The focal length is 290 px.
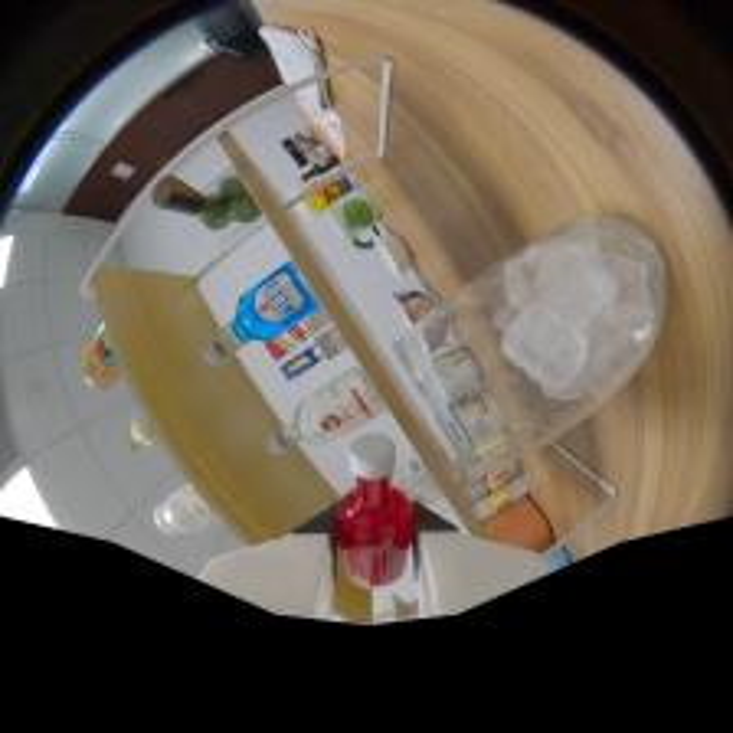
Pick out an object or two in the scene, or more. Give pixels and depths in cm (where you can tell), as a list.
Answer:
- pale tiled floor (50, 377)
- blue-labelled pack (273, 302): 17.2 cm
- clear plastic cup (557, 335)
- wooden table (492, 132)
- red bottle (371, 528): 9.9 cm

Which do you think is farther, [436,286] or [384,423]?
[384,423]

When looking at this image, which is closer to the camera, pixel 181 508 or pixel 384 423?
pixel 181 508

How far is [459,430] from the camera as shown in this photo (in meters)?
0.079

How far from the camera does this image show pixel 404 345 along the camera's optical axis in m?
0.091

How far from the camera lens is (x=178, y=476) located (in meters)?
1.591

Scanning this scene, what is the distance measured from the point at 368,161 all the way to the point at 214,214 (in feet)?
0.845

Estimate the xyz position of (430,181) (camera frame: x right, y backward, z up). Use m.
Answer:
(0.070, -0.260, 0.206)

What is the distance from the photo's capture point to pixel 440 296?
21.64 inches

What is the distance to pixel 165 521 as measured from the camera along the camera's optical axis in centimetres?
22.3

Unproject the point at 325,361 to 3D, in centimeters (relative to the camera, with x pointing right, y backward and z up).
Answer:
(-29.3, -202.7, 4.9)

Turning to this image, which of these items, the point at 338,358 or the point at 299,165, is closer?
the point at 299,165

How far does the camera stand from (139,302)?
21.1 centimetres

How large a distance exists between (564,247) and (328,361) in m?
1.980

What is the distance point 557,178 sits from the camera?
10.6 centimetres

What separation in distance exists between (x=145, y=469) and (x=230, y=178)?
1963 mm

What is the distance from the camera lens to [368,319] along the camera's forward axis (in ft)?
6.421

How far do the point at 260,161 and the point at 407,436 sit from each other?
2477 millimetres
